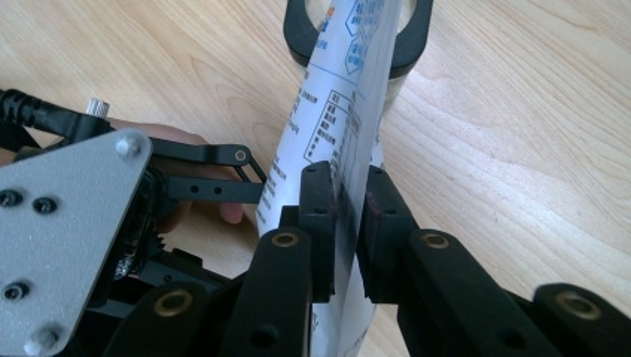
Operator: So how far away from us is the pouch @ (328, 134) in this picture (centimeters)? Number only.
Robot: 11.9
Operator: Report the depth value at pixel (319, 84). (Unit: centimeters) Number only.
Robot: 11.7
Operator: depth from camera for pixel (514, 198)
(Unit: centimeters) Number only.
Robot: 22.7
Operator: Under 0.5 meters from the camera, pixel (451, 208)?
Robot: Yes
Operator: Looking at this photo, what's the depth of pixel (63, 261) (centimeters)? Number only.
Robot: 9.5
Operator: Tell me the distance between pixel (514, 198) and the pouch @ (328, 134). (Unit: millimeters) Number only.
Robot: 177
